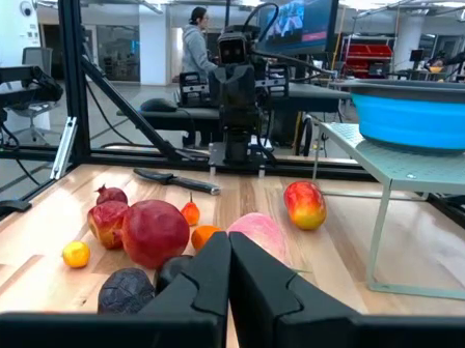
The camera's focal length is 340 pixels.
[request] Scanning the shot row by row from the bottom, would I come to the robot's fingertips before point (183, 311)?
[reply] No.
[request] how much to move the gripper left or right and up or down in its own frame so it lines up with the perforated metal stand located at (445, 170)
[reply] 25.9 centimetres right / 5.3 centimetres down.
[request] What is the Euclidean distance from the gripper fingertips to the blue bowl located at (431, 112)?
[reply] 38.1 centimetres.
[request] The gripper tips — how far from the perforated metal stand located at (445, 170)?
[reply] 36.6 centimetres.
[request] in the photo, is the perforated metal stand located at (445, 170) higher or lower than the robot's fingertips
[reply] Higher.
